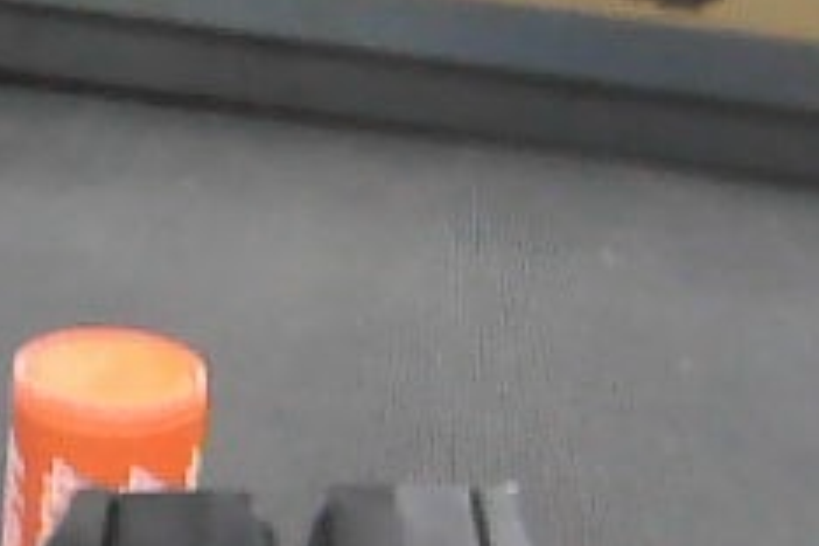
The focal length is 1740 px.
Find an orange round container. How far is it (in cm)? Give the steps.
Pixel: (110, 397)
Endpoints: (10, 460), (195, 472)
Size in the image = √((195 - 10)² + (472 - 460)²) = 185 px
True size ≈ 4.2 cm
Distance from the camera = focal length × true size / size in the image = 1740 × 4.2 / 185 = 39.5 cm
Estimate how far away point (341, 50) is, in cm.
93.9
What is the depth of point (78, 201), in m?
0.782
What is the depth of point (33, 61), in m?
0.962
